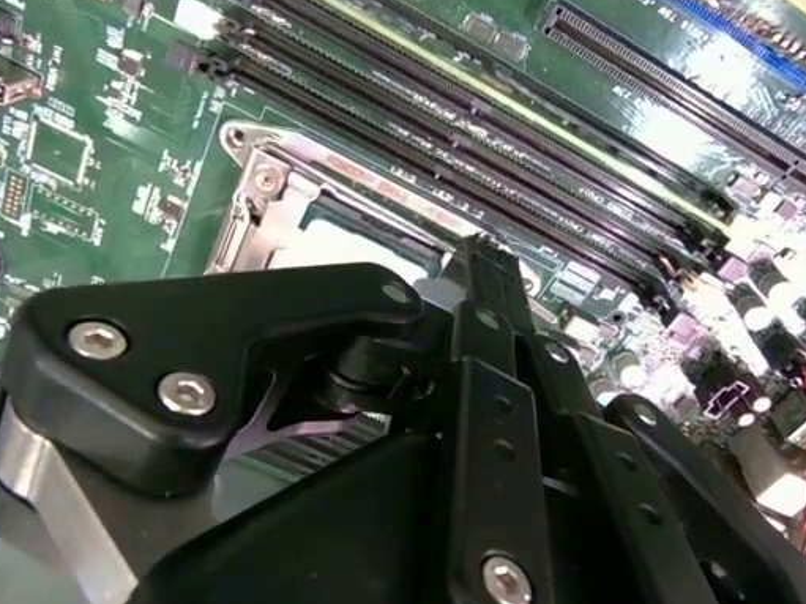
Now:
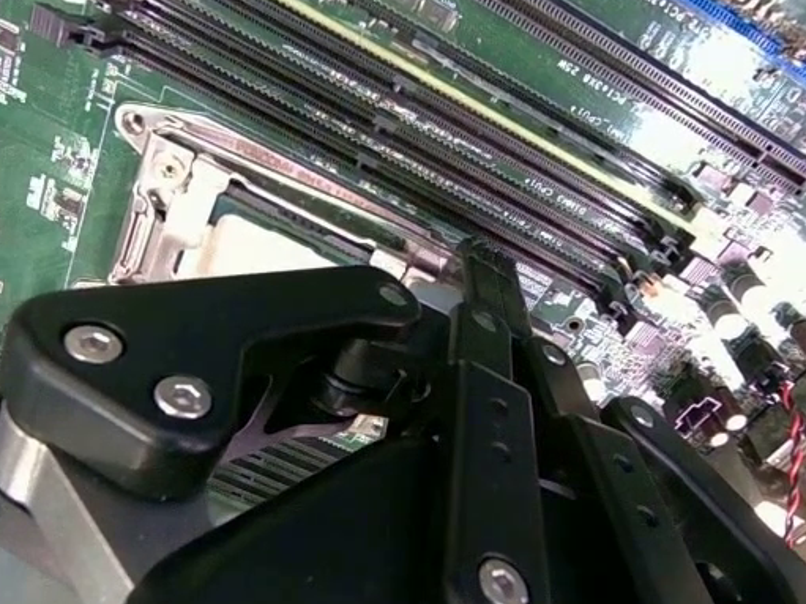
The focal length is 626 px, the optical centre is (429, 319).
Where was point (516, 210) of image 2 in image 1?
[571, 215]
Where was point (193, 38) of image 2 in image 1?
[295, 66]
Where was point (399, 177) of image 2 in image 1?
[470, 187]
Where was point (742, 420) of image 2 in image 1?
[766, 402]
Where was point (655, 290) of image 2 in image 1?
[694, 286]
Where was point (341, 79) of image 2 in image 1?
[422, 101]
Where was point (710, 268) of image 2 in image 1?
[743, 267]
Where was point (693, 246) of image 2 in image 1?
[727, 247]
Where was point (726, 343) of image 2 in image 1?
[752, 333]
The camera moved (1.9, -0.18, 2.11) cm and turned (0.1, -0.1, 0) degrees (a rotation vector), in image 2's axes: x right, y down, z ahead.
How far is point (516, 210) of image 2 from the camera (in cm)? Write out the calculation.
Match in image 1: (571, 215)
Lens distortion: small
Without the rotation = (571, 215) rotated by (-0.1, 0.1, 0) degrees = (572, 216)
Disparity in x = 572 - 516 = 56 px
Pixels from centre = 572 - 429 = 143 px
Depth = (focal length · move right - pixels from centre · move ahead) / disparity = (626 · 1.9 - 143 · 2.11) / 56 = (1189.4 - 301.73) / 56 = 887.67 / 56 = 15.9 cm
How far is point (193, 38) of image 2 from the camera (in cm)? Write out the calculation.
Match in image 1: (295, 66)
Lens distortion: small
Without the rotation = (295, 66) rotated by (-0.1, 0.1, 0) degrees = (296, 67)
Disparity in x = 296 - 193 = 103 px
Pixels from centre = 296 - 429 = -133 px
Depth = (focal length · move right - pixels from centre · move ahead) / disparity = (626 · 1.9 - (-133) · 2.11) / 103 = (1189.4 - (-280.63)) / 103 = 1470.03 / 103 = 14.3 cm
